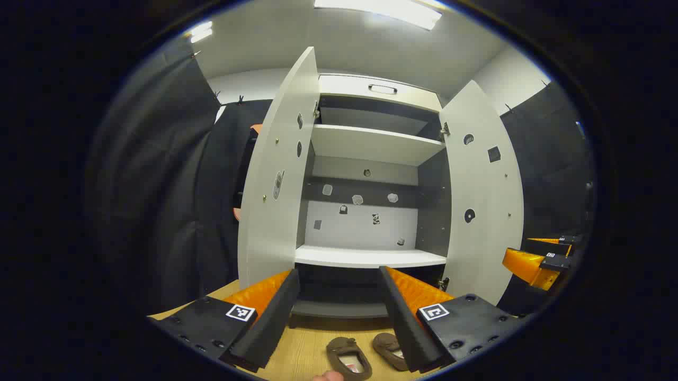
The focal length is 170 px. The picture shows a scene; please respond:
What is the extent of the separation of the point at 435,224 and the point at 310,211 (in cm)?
55.1

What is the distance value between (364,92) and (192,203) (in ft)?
3.812

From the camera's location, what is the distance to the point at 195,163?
2.586 feet

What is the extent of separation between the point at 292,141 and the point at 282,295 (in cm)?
32.7

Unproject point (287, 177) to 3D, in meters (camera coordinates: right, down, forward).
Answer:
(-0.106, -0.036, 0.345)

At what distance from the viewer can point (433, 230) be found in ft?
1.881

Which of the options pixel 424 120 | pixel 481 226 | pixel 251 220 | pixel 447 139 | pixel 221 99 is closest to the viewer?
pixel 251 220

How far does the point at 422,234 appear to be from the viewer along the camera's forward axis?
660 mm

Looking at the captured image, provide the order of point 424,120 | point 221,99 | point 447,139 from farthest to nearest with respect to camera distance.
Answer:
point 221,99
point 424,120
point 447,139

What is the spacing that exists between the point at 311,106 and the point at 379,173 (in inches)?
19.42

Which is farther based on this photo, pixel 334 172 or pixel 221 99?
pixel 221 99

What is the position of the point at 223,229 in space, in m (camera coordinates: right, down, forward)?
(-0.771, 0.284, 0.927)

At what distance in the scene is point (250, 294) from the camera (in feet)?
0.299

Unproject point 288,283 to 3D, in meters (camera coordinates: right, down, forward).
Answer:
(-0.044, 0.092, 0.127)

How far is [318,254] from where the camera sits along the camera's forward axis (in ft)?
1.756

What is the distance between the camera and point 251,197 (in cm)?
19.6

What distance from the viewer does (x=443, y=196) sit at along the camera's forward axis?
52.8cm

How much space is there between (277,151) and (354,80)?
62.4 cm

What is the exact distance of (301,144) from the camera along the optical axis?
429mm

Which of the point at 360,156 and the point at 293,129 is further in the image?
the point at 360,156

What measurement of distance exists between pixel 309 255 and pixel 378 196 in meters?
0.463

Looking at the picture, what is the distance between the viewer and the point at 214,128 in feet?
3.046

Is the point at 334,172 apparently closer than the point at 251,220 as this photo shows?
No
